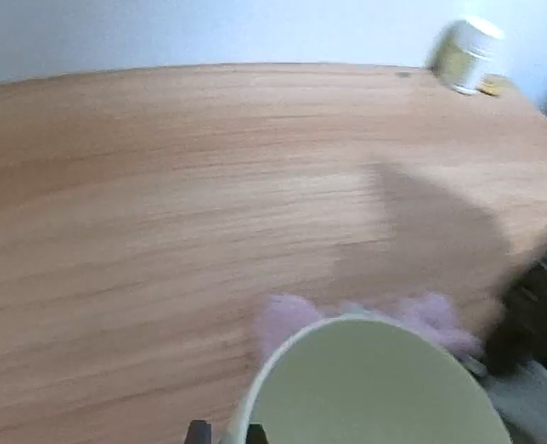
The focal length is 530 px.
Question: The pale green bowl seen at 369,422 vs point 135,269: is the first one nearer the camera?
Answer: Yes.

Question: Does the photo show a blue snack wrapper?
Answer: No.

Question: Does the photo show a small jar?
Answer: Yes.

